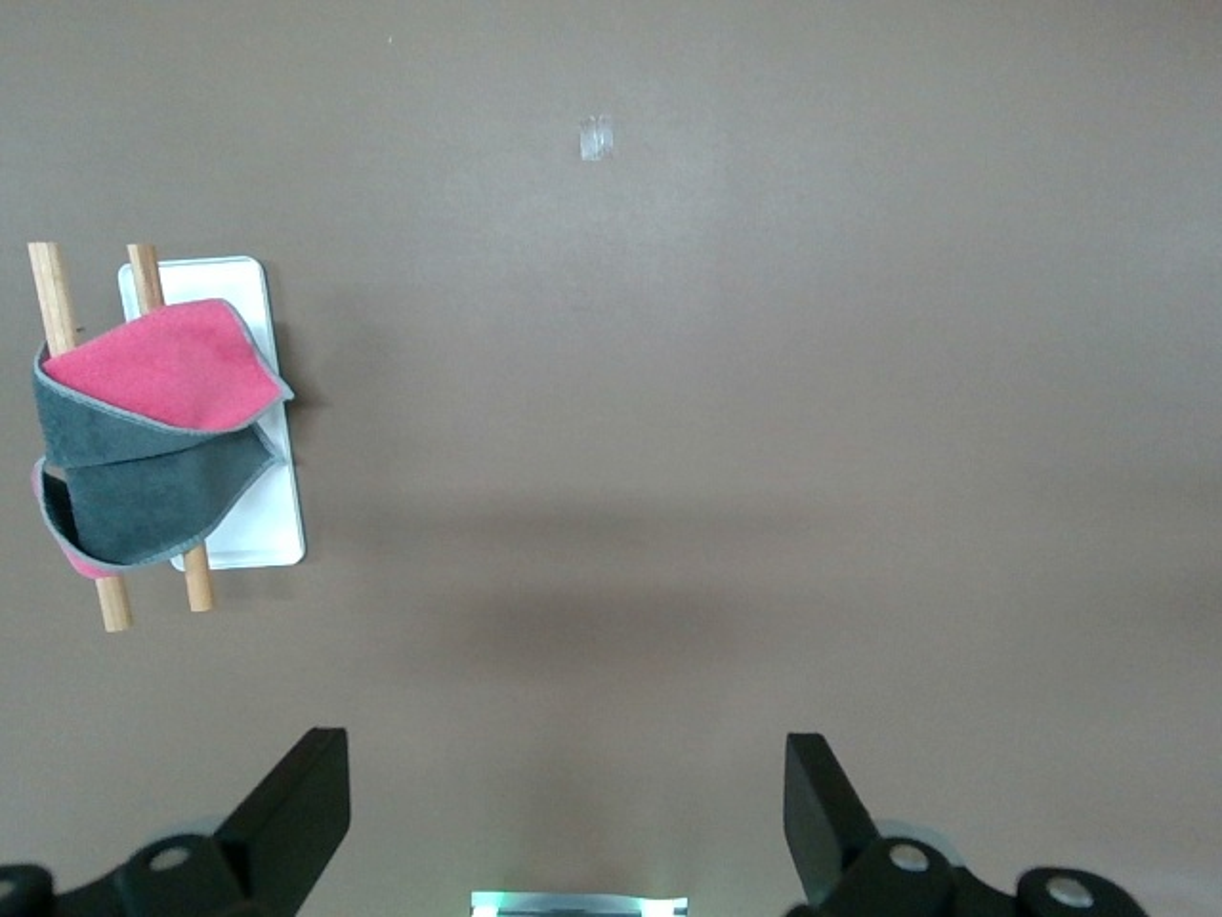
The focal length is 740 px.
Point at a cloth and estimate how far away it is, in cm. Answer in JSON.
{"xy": [149, 409], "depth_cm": 45.5}
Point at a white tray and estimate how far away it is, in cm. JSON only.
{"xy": [260, 533], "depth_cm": 58.7}
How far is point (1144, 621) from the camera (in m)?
0.61
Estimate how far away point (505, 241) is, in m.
0.55
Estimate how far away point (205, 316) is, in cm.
47.1
